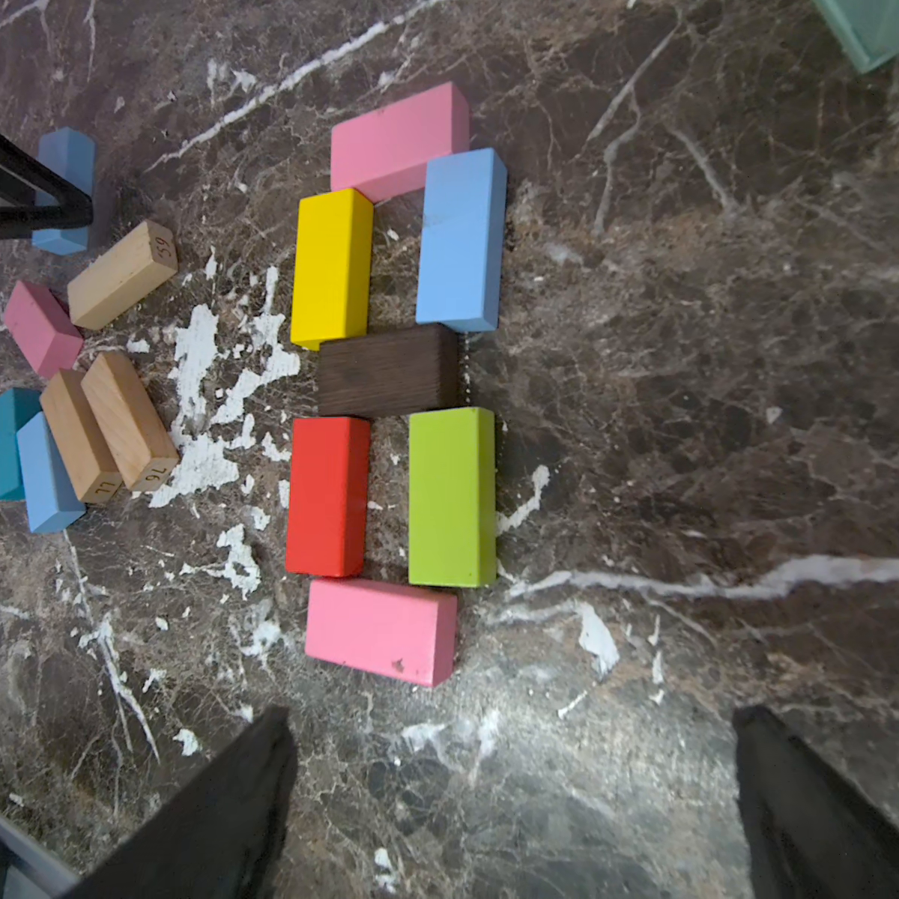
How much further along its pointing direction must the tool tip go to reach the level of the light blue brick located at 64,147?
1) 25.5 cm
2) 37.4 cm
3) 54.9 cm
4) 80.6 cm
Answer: 1
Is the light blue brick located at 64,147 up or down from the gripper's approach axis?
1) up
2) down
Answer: 1
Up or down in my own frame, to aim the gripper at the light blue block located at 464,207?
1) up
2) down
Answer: 1
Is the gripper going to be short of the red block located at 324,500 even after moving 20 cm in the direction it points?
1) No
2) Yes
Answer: 1
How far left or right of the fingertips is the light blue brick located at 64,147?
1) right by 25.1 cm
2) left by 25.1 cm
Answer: 2
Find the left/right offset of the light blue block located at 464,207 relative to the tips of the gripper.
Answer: left by 1.9 cm
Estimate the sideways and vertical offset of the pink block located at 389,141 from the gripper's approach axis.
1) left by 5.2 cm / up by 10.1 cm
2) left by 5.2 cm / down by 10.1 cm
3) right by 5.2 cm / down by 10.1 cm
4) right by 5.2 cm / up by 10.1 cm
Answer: 1
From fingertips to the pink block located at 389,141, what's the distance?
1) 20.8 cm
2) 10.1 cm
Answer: 1
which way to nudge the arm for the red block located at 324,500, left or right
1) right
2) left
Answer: 2
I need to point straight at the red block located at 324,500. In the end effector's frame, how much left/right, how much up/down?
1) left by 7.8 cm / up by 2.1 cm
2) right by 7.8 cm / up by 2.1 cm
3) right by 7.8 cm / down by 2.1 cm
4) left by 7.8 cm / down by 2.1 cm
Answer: 4
